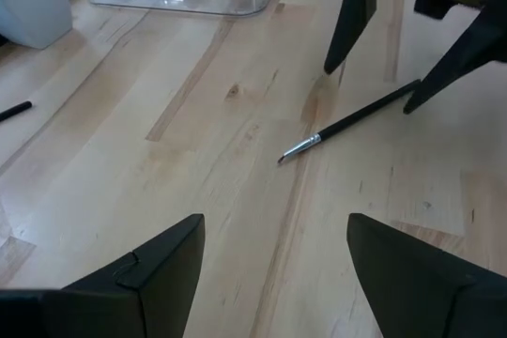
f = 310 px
shift to point the jaws at the white bottle: 223 millimeters to the left and 93 millimeters up
TCP approach distance the white bottle: 226 millimeters
